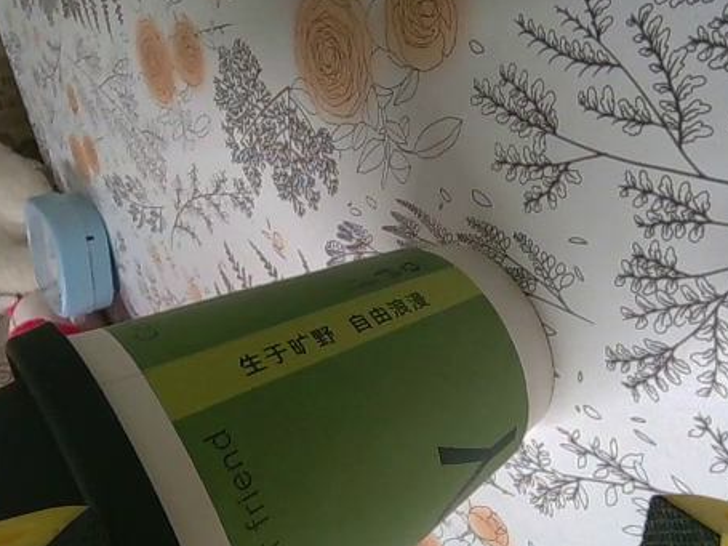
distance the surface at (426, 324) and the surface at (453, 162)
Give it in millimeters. Roughly 50 millimeters in a straight line.
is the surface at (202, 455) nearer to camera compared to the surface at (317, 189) yes
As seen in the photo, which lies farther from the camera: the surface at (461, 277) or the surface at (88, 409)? It would be the surface at (461, 277).
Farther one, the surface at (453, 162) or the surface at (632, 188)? The surface at (453, 162) is more distant.
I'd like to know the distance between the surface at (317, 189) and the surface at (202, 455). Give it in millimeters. About 137 millimeters apart.
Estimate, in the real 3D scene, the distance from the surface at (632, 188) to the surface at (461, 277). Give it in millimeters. 46 millimeters
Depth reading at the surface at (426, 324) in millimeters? The surface at (426, 324) sits about 138 millimeters away.
